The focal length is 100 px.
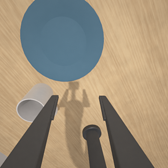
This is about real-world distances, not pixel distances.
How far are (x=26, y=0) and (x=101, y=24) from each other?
224 mm

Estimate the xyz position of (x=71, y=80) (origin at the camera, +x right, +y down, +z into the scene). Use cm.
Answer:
(-4.7, -1.2, 37.1)

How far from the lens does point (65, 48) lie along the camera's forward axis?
340 millimetres

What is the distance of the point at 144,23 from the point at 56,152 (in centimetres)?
68.3

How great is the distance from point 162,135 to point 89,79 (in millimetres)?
503

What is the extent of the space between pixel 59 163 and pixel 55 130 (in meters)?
0.254

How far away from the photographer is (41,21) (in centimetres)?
30.1

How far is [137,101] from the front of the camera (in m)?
0.453

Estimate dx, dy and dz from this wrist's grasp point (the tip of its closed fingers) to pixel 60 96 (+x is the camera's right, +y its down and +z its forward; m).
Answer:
(-0.089, 0.035, 0.284)

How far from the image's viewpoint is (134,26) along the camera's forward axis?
0.338 meters

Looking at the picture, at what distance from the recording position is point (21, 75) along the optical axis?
36.5cm

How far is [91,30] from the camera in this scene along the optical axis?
32.1 centimetres

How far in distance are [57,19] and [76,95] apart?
26.9 centimetres

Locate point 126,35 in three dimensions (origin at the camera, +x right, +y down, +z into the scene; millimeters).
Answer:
(141, -161, 346)

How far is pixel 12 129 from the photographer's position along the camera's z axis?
45.4cm

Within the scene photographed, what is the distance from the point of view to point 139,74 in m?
0.405

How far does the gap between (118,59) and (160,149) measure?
0.587 m

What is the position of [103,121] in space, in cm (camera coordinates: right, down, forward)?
(9.1, 17.5, 48.2)

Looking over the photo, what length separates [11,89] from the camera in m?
0.381
